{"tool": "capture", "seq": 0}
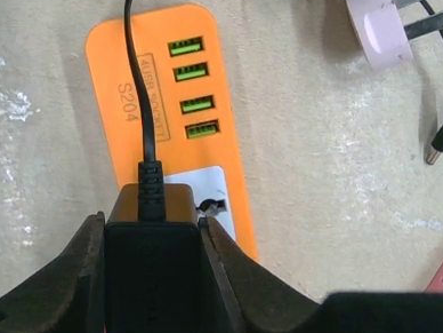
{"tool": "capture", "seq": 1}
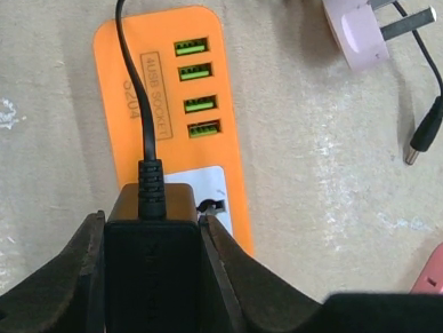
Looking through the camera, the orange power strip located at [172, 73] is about 18 cm away.
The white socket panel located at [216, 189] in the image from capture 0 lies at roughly 20 cm from the camera.
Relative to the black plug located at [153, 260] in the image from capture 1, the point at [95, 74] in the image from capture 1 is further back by 8 cm.
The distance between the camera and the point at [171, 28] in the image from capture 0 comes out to 18 cm.
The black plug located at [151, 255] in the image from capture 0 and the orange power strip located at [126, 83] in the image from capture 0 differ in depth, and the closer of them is the black plug.
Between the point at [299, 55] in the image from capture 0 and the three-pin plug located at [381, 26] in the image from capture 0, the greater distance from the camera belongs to the point at [299, 55] in the image from capture 0.
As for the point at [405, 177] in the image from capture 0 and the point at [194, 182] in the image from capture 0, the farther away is the point at [405, 177] in the image from capture 0.
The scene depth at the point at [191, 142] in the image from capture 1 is 19 cm.
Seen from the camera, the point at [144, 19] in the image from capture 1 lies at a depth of 18 cm.
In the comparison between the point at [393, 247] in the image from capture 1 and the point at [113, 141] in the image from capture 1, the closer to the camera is the point at [113, 141] in the image from capture 1.
